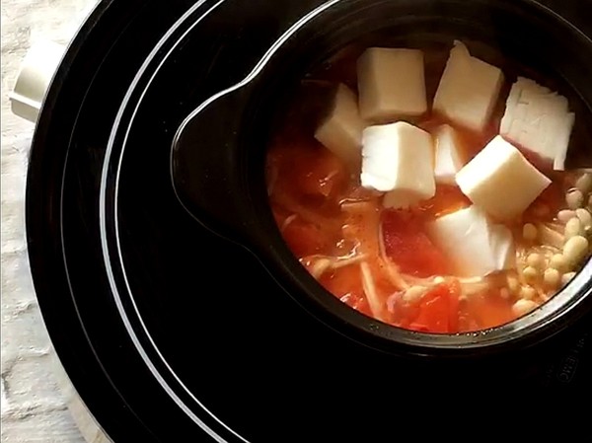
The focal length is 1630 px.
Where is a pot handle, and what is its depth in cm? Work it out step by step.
Position in the image: (214, 165)
Endpoints: (210, 98), (218, 234)
Span in the image = sqrt((218 - 210)^2 + (234 - 98)^2) = 136 px
Real span ≈ 5.4 cm
Depth = focal length * real span / span in the image = 1630 * 5.4 / 136 = 64.7 cm
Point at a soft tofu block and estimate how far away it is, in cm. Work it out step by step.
Position in the image: (501, 181)
Endpoints: (464, 167), (540, 193)
Span in the image = sqrt((540 - 464)^2 + (193 - 167)^2) = 80 px
Real span ≈ 3.3 cm
Depth = focal length * real span / span in the image = 1630 * 3.3 / 80 = 67.2 cm
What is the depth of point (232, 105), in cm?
64.7
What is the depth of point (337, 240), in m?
0.679
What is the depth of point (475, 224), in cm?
67.3
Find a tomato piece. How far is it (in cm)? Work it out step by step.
Position in the image: (411, 246)
Endpoints: (383, 213), (436, 274)
Span in the image = sqrt((436 - 383)^2 + (274 - 213)^2) = 81 px
Real span ≈ 3.4 cm
Depth = focal length * real span / span in the image = 1630 * 3.4 / 81 = 68.4 cm
